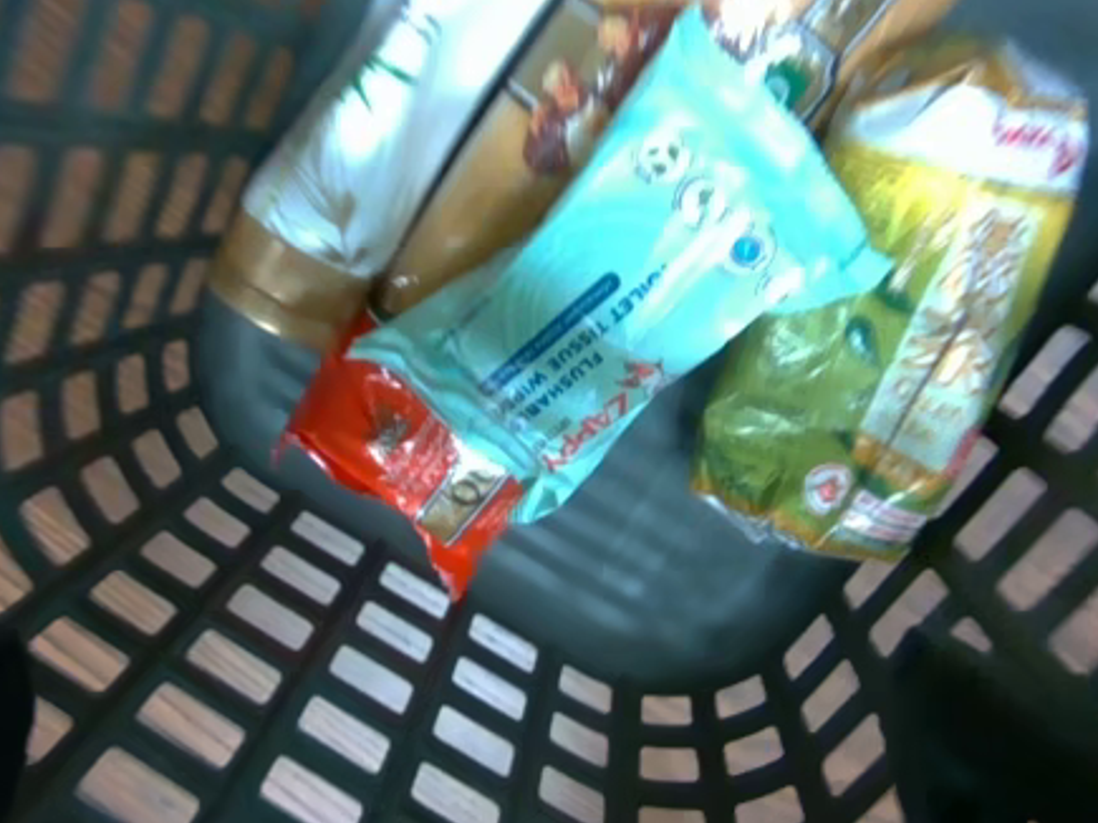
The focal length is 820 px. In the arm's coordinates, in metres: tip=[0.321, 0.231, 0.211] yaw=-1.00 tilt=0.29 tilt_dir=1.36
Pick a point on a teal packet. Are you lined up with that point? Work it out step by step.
Teal packet: pixel (702, 236)
Spot straight below the gripper: (544, 383)
Error right in the image ≈ 0.038 m
Error up in the image ≈ 0.041 m
Image right, in the arm's axes = (cos(yaw), sin(yaw)) = (cos(-1.00), sin(-1.00)) = (0.540, -0.841)
Image up, in the arm's axes = (-sin(yaw), cos(yaw)) = (0.841, 0.540)
Move = error right × image right + error up × image up = 0.038 × (0.540, -0.841) + 0.041 × (0.841, 0.540) = (0.055, -0.010) m
Target = tip + move = (0.321, 0.231) + (0.055, -0.010) = (0.376, 0.221) m
Distance to move = √(0.055² + (-0.010)²) = 0.056 m
Lined up (within 0.02 m)? 0.056 ≥ 0.02, so no
